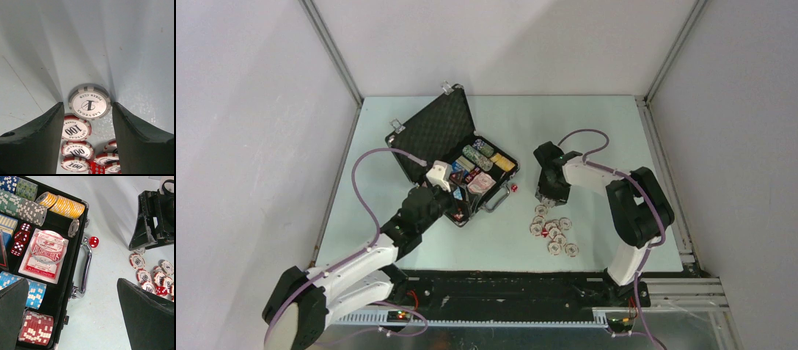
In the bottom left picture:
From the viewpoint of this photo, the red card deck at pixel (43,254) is 26 cm away.
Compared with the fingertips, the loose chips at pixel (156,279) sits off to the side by 19 cm to the right.
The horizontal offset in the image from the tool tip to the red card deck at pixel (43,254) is 5 cm to the left.
